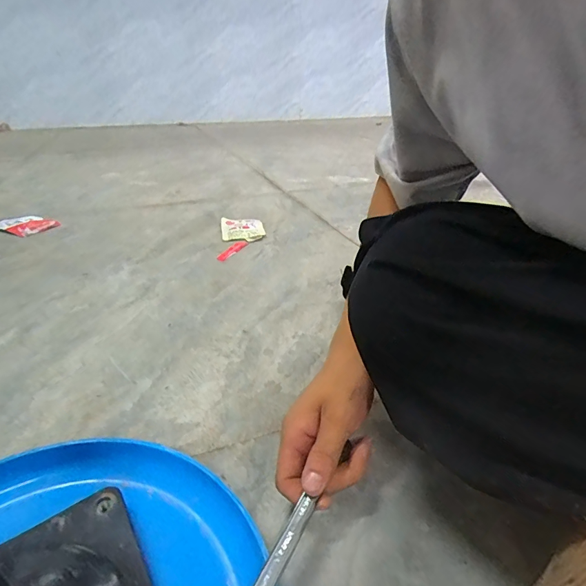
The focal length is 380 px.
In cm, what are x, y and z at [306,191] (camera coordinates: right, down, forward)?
(3.9, -29.3, 110.3)

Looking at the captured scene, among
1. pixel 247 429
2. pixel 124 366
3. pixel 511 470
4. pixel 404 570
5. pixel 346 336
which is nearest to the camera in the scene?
pixel 511 470

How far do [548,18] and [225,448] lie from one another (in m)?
0.355

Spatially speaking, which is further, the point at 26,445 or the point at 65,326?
the point at 65,326

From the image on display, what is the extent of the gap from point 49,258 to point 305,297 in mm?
479

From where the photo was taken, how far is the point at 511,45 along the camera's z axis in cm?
17.8

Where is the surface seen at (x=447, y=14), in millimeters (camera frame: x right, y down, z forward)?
(83, -149, 206)

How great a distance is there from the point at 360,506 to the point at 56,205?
1019mm

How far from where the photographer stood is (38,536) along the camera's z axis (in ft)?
0.827

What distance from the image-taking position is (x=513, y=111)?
0.188m

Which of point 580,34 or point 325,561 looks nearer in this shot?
point 580,34

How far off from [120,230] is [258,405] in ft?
1.972

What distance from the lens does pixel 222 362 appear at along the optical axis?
445 millimetres

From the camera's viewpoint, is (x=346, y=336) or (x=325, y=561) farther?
(x=346, y=336)

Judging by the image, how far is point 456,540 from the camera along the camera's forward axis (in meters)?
0.275

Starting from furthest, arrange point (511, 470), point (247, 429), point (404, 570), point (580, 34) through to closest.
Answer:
point (247, 429)
point (404, 570)
point (511, 470)
point (580, 34)

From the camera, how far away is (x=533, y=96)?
0.586 ft

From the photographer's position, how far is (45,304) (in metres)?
0.556

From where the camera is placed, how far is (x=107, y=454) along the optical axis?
1.020ft

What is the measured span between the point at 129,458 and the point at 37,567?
0.088m

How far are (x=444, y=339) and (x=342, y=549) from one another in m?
0.166

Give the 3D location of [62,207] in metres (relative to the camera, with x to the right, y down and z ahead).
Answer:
(-0.580, -0.216, 0.963)

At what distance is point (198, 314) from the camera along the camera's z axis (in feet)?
1.743
